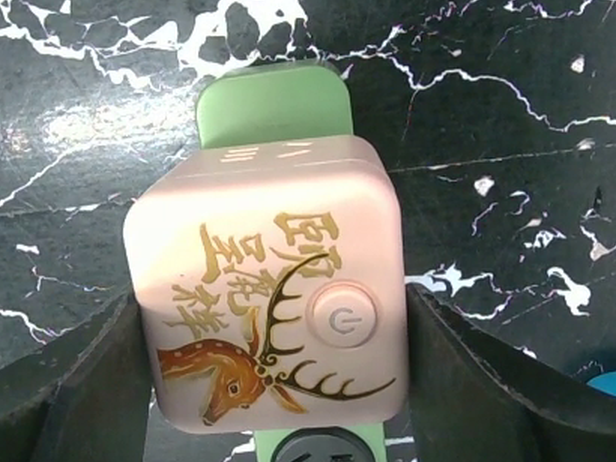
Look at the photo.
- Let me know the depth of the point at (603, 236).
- 21.1 centimetres
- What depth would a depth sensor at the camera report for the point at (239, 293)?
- 12.0 centimetres
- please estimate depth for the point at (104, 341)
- 10.1 centimetres
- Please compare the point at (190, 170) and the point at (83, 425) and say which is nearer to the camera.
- The point at (83, 425)
